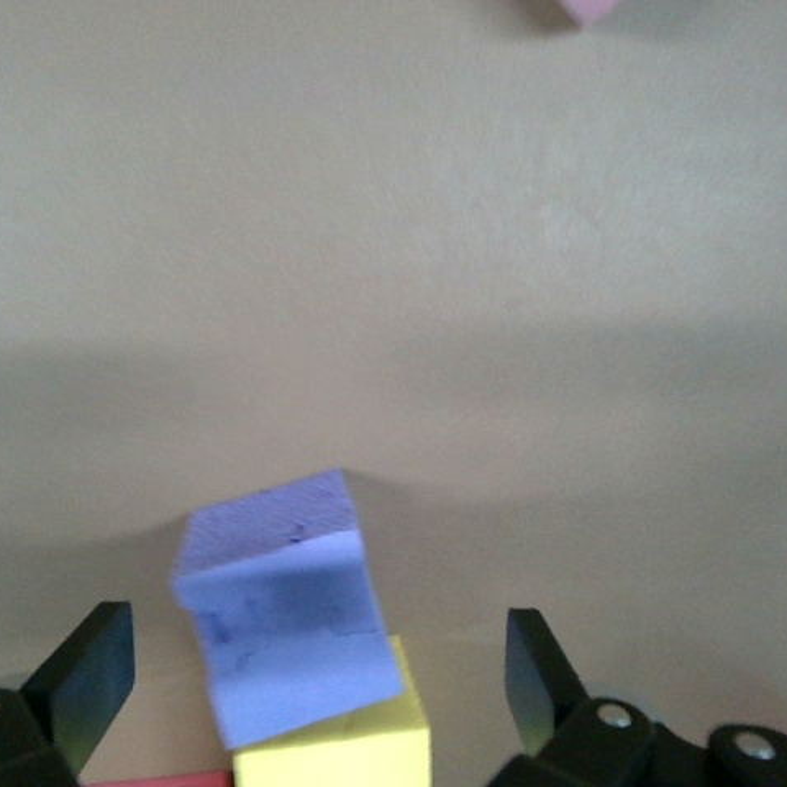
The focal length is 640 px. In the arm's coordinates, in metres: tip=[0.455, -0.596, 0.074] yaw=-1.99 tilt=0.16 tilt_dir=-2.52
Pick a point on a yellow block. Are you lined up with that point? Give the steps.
Yellow block: at (343, 756)
Going straight down, the gripper lands at: (318, 618)
Error right in the picture ~ 0.007 m
Error up in the picture ~ -0.050 m
Picture right, in the arm's axes = (cos(yaw), sin(yaw)) = (cos(-1.99), sin(-1.99)) = (-0.407, -0.913)
Picture up, in the arm's axes = (-sin(yaw), cos(yaw)) = (0.913, -0.407)
Move = error right * picture right + error up * picture up = 0.007 * (-0.407, -0.913) + (-0.050) * (0.913, -0.407) = (-0.048, 0.014) m
Goal = tip + move = (0.455, -0.596) + (-0.048, 0.014) = (0.407, -0.582) m
Distance to move = sqrt((-0.048)**2 + 0.014**2) = 0.050 m
Lined up (within 0.02 m)? 0.050 >= 0.02, so no
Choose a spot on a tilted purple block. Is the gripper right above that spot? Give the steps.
Tilted purple block: at (277, 610)
Going straight down, the gripper lands at: (318, 618)
Error right in the picture ~ -0.010 m
Error up in the picture ~ 0.003 m
Picture right, in the arm's axes = (cos(yaw), sin(yaw)) = (cos(-1.99), sin(-1.99)) = (-0.407, -0.913)
Picture up, in the arm's axes = (-sin(yaw), cos(yaw)) = (0.913, -0.407)
Move = error right * picture right + error up * picture up = -0.010 * (-0.407, -0.913) + 0.003 * (0.913, -0.407) = (0.007, 0.008) m
Goal = tip + move = (0.455, -0.596) + (0.007, 0.008) = (0.462, -0.588) m
Distance to move = sqrt(0.007**2 + 0.008**2) = 0.011 m
Lined up (within 0.02 m)? 0.011 < 0.02, so yes
